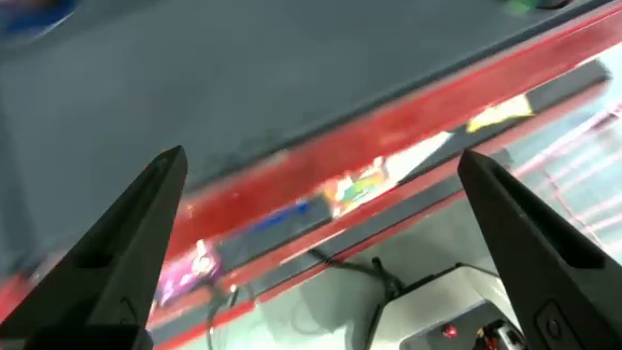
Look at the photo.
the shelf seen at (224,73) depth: 22 cm
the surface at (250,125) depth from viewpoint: 21 cm
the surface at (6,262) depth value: 18 cm
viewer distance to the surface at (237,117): 21 cm
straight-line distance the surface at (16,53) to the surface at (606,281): 32 cm
